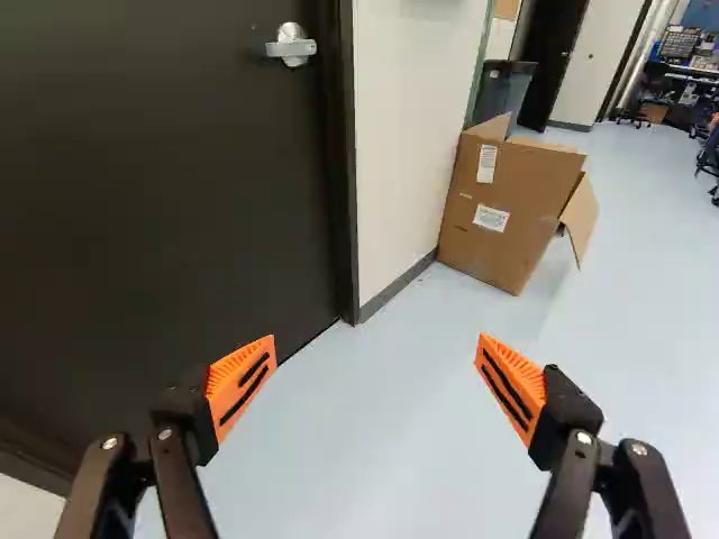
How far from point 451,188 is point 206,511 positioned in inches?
51.96

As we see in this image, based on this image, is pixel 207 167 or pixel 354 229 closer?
pixel 207 167

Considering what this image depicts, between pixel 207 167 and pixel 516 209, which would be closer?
pixel 207 167

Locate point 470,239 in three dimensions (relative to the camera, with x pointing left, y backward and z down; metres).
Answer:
(-0.487, -1.299, -0.197)

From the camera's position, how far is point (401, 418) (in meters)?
0.862

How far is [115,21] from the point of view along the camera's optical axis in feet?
1.190

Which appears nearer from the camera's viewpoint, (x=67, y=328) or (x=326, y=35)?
(x=67, y=328)

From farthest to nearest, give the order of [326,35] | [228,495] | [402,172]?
[402,172], [228,495], [326,35]

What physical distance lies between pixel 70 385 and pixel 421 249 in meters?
1.222

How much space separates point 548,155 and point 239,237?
1.050 metres

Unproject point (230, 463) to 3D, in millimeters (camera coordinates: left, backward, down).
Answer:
(396, -756, 522)

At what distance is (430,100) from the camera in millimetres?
871

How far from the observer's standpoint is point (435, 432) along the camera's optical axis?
83.0 centimetres

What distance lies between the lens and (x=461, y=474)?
0.747m

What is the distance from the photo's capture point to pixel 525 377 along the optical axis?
13.3 centimetres

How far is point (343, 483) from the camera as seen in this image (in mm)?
729

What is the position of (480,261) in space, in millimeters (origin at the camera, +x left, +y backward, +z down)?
(-549, -1329, -95)

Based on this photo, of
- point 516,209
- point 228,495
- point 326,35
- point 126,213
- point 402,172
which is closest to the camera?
point 126,213

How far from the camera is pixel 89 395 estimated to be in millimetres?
551

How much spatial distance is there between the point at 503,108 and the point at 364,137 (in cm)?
311.8

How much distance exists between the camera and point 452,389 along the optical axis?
0.941 m

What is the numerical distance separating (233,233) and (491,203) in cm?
101.7

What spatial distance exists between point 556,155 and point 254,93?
3.179ft
